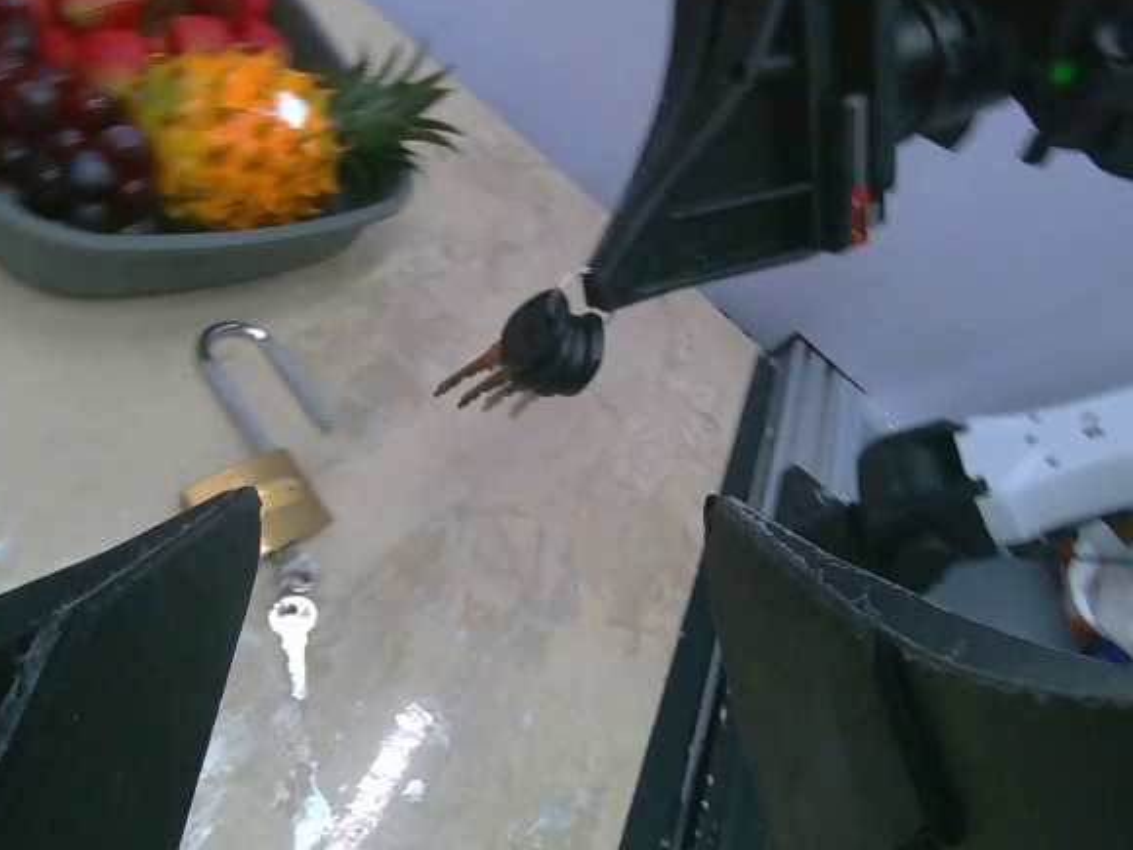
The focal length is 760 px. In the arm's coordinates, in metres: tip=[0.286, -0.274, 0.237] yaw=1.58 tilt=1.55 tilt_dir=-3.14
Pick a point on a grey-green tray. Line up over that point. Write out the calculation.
Grey-green tray: pixel (67, 262)
Where the gripper would land: (215, 775)
Gap right in the image ≈ -0.123 m
Gap up in the image ≈ 0.186 m
Image right, in the arm's axes = (cos(yaw), sin(yaw)) = (cos(1.58), sin(1.58)) = (-0.009, 1.000)
Image up, in the arm's axes = (-sin(yaw), cos(yaw)) = (-1.000, -0.009)
Move = gap right · image right + gap up · image up = -0.123 · (-0.009, 1.000) + 0.186 · (-1.000, -0.009) = (-0.185, -0.125) m
Goal = tip + move = (0.286, -0.274) + (-0.185, -0.125) = (0.101, -0.399) m
Length of the move = √((-0.185)² + (-0.125)²) = 0.223 m
Lined up before the move (within 0.02 m)? 0.223 ≥ 0.02, so no
